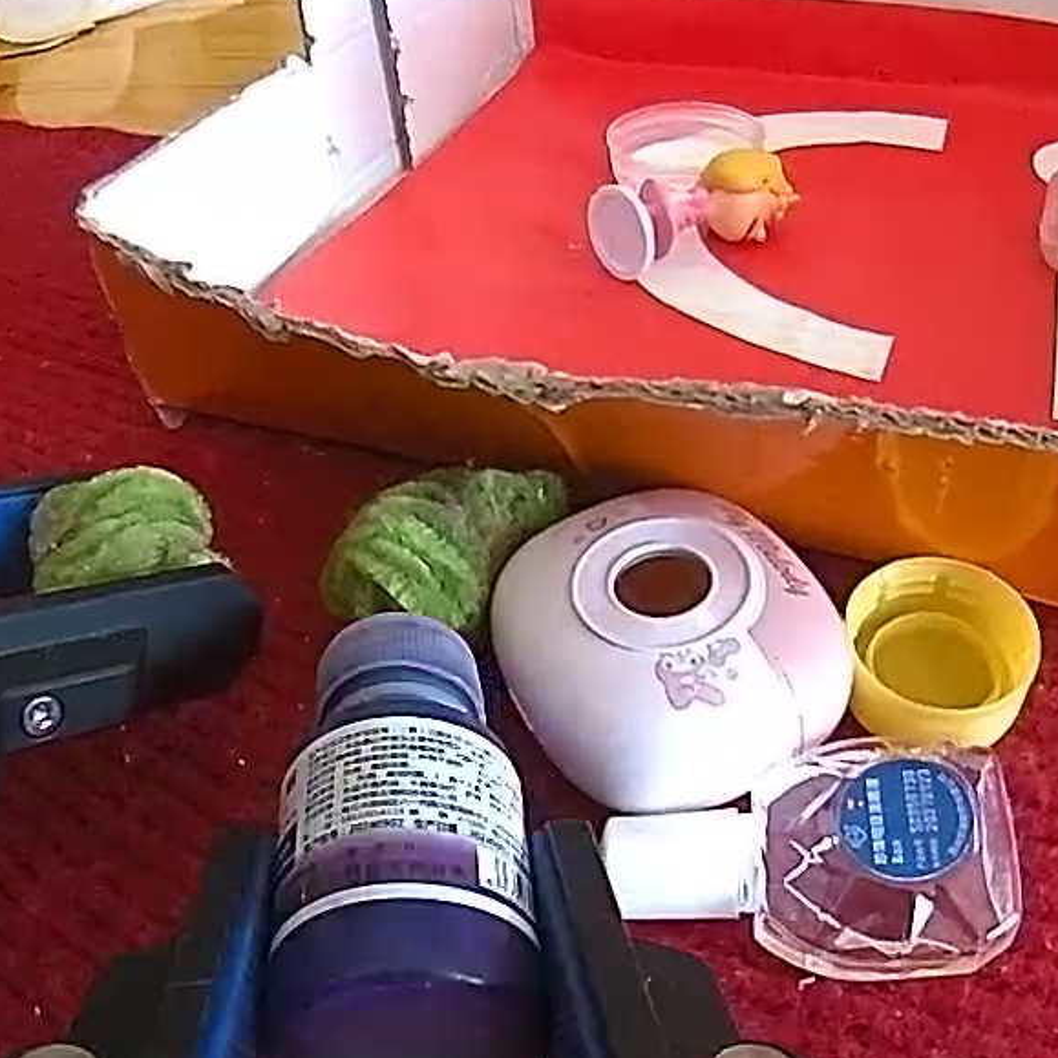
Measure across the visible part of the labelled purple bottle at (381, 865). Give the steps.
True size ≈ 2.5 cm
Opposite edges: (275, 865), (529, 865)
Size in the image = 529 − 275 = 254 px
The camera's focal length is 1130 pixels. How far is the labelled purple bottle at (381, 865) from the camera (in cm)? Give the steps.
Distance = focal length × true size ÷ size in the image = 1130 × 2.5 ÷ 254 = 11.1 cm
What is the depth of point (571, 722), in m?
0.14
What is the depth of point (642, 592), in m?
0.15
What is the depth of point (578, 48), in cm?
33.4
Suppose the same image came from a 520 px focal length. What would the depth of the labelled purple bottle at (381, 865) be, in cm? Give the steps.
Distance = focal length × true size ÷ size in the image = 520 × 2.5 ÷ 254 = 5.1 cm
